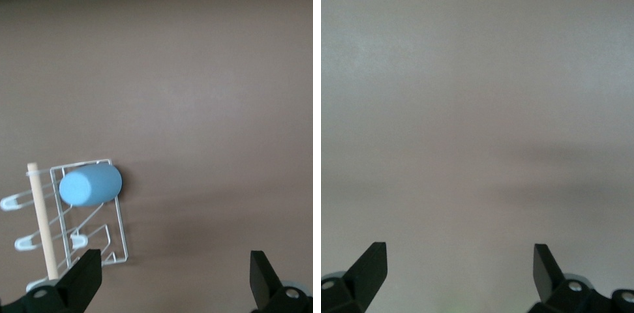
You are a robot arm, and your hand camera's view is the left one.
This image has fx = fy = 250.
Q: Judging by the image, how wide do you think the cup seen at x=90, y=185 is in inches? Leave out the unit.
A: 2.9
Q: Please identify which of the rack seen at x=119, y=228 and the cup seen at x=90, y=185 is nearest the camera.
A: cup
